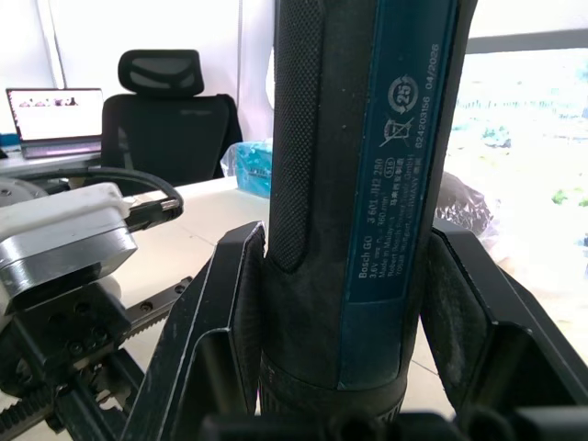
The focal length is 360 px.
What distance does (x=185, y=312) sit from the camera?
6.3 centimetres

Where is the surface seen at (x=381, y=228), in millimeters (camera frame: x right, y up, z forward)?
(16, -2, 65)

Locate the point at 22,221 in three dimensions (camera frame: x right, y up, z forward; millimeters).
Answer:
(-83, -1, 108)

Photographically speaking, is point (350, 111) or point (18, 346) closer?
point (350, 111)

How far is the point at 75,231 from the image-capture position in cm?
11.5

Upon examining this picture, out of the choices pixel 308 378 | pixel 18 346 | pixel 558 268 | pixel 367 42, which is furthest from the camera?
pixel 558 268

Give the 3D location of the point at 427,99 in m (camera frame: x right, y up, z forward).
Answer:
(0.023, 0.020, 0.061)

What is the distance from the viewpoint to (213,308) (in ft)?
0.205

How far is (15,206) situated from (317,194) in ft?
0.338

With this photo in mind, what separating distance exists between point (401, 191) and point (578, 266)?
14.94 inches

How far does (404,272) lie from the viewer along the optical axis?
70mm

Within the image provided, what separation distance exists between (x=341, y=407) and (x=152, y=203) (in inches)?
4.48

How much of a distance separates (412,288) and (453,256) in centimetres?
1.0

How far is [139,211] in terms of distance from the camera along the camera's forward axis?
148 millimetres

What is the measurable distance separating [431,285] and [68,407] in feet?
0.451

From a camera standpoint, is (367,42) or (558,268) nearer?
(367,42)

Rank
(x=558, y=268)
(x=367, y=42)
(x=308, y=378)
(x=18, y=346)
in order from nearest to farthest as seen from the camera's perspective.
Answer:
(x=367, y=42) → (x=308, y=378) → (x=18, y=346) → (x=558, y=268)

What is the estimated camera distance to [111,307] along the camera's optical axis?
14.6cm

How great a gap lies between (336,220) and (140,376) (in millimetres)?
124

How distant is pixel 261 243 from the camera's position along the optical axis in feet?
0.290

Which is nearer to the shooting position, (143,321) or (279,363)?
(279,363)

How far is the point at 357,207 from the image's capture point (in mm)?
64

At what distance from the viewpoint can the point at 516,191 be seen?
440mm
